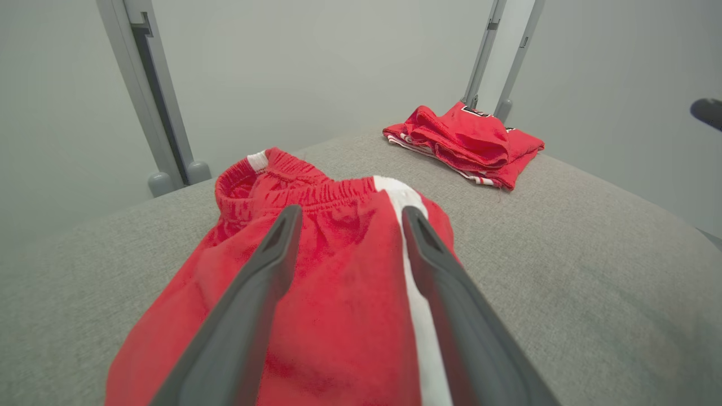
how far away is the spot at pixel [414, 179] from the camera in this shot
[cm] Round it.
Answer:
32 cm
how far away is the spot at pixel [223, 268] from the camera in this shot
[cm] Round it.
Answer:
14 cm
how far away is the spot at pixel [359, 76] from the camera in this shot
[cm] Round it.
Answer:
73 cm
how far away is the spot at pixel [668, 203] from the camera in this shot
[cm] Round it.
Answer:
75 cm
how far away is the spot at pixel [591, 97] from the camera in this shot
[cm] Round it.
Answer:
86 cm
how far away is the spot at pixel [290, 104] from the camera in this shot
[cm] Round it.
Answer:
63 cm
